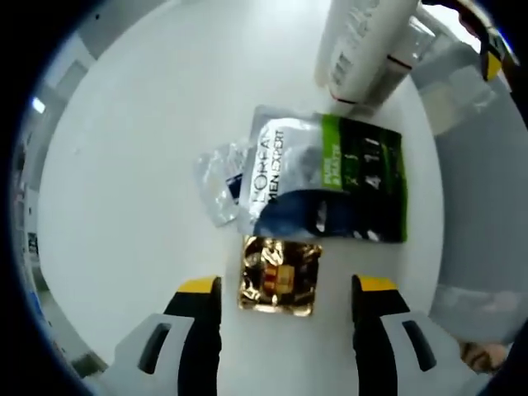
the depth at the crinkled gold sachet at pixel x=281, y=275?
About 0.131 m from the camera.

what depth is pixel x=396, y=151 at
Depth: 0.149 m.

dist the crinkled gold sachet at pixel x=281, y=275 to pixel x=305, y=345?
Close to 0.078 m.

